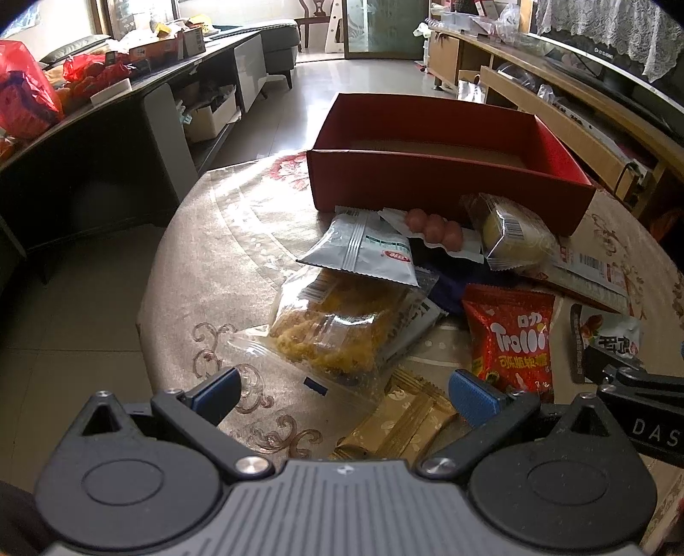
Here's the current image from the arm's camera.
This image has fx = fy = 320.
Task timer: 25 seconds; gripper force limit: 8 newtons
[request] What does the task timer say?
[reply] 25 seconds
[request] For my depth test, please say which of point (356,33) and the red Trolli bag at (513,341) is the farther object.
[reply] Point (356,33).
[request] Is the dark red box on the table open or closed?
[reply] The dark red box is open at the top.
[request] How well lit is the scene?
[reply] Fairly bright, with indoor daylight
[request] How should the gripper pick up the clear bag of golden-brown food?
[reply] Grip it gently so the food inside isn't crushed.
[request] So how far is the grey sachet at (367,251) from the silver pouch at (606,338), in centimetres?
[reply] 21.6cm.
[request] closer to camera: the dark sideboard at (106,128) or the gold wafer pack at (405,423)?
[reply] The gold wafer pack.
